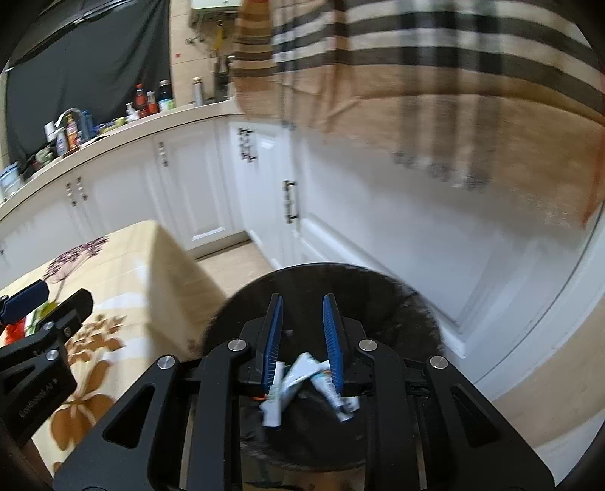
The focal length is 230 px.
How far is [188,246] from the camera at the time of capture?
1164mm

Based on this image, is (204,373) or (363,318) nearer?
(204,373)

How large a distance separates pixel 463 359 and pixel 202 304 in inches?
18.73

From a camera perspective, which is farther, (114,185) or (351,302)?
(114,185)

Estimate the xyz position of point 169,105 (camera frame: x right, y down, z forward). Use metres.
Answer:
(-0.886, -0.912, 1.155)

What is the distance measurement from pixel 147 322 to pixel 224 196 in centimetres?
104.6

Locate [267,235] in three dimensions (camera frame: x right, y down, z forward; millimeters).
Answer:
(-147, -33, 933)

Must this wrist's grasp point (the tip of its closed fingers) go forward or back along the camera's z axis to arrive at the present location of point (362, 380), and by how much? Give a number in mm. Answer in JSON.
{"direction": "back", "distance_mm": 64}

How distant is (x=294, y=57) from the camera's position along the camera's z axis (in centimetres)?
29.1

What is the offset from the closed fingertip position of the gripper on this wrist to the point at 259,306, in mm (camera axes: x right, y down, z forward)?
(-63, 52, 190)

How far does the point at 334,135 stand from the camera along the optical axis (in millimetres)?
276

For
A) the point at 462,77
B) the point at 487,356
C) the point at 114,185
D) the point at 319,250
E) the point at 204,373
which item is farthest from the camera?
the point at 114,185

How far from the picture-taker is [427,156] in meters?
0.20

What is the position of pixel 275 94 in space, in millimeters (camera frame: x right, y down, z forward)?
(-57, -297, 394)

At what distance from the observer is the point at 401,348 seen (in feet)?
0.93

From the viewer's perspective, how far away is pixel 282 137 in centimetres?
54.2

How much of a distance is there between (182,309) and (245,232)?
99.7 centimetres

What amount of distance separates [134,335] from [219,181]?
40.81 inches

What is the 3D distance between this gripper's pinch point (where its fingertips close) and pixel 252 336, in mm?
48

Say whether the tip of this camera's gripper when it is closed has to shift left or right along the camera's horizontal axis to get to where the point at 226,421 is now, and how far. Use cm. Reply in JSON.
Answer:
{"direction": "left", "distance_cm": 2.1}

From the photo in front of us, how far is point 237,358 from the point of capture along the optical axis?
0.07m

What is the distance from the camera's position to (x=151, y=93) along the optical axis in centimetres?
105.5

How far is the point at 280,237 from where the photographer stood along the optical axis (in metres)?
0.81

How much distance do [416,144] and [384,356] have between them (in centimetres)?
20.7

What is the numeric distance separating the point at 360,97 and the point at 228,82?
4.111ft

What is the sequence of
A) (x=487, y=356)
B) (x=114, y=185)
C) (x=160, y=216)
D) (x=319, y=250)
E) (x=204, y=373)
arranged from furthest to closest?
(x=160, y=216)
(x=114, y=185)
(x=319, y=250)
(x=487, y=356)
(x=204, y=373)
